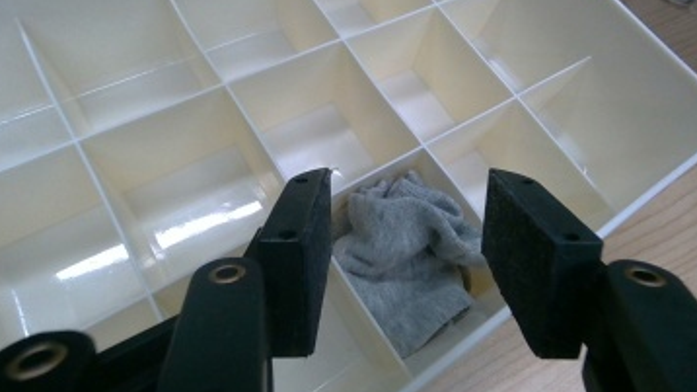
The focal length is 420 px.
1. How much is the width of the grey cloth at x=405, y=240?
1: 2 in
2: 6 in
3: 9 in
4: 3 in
1
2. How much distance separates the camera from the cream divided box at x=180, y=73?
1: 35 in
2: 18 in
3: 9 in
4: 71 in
3
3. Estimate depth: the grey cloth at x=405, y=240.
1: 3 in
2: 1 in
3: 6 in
3
